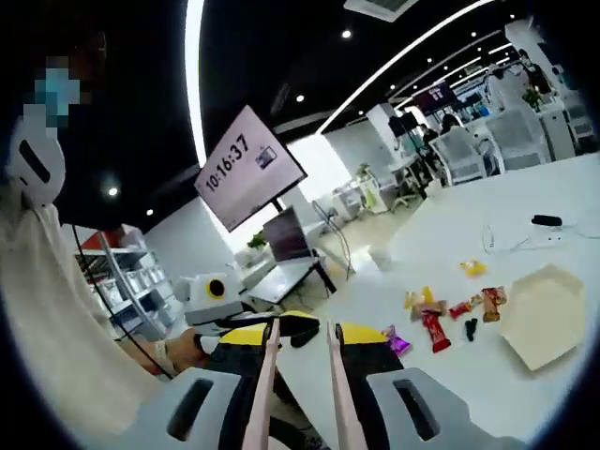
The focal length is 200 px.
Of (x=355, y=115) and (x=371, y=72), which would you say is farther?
(x=355, y=115)

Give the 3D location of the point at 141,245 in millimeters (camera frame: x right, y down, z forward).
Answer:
(-2496, 196, 2293)

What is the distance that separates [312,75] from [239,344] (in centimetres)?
388.2

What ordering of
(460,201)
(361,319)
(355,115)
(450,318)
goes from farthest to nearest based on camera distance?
(355,115) > (460,201) > (361,319) > (450,318)

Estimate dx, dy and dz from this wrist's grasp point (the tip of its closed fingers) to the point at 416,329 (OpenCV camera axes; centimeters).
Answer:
(23.4, 15.6, 21.5)

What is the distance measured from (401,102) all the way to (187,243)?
25.340 feet

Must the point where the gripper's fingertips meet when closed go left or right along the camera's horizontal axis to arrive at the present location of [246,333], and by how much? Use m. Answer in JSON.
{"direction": "left", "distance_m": 0.041}

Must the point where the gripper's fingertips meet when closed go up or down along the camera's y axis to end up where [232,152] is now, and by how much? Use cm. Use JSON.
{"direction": "up", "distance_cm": 38.4}

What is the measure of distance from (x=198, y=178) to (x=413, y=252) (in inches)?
41.37

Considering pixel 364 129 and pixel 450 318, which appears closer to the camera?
pixel 450 318

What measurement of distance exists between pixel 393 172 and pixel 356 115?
3.38 metres

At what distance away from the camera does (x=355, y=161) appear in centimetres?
564.5

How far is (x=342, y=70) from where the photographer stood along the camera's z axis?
9.412ft

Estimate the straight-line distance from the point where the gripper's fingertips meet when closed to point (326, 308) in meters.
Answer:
0.56

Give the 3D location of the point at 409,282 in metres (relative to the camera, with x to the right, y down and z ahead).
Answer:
(0.307, 0.146, 0.506)

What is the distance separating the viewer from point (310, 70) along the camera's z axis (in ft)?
8.37

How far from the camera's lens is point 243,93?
2376mm

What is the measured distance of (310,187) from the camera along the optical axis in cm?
527.6

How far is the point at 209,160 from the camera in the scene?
0.81 m

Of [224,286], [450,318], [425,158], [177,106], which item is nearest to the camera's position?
[224,286]

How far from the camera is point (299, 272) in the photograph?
2.670ft

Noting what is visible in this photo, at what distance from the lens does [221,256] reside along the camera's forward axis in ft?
13.69

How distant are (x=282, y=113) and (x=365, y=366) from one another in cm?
442.3

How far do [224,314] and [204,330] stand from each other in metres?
0.04

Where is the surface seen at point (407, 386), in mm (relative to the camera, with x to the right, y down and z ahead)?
(35, 52, 44)

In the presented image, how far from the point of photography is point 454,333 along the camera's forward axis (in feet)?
0.86

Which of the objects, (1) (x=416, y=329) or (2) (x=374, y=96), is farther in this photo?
(2) (x=374, y=96)
